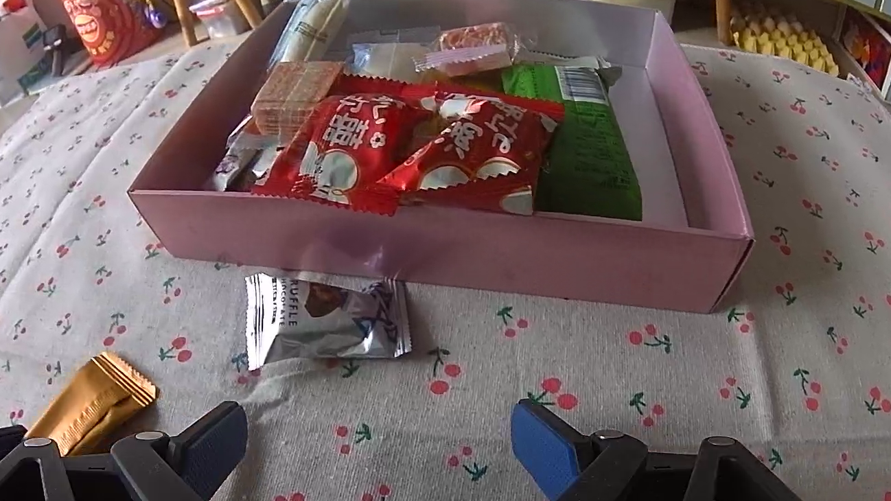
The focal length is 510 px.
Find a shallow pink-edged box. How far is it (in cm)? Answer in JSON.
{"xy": [688, 247], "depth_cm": 14.8}
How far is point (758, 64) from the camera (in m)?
0.267
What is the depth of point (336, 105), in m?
0.175
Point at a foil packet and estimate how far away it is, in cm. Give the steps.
Pixel: (296, 318)
Edge pixels: (246, 322), (406, 309)
Size in pixels = √((406 − 246)² + (322 − 309)²) = 161 px
Real size ≈ 6.0 cm
Depth = focal length × real size ÷ size in pixels = 510 × 6.0 ÷ 161 = 19.0 cm
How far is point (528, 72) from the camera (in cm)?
20.6
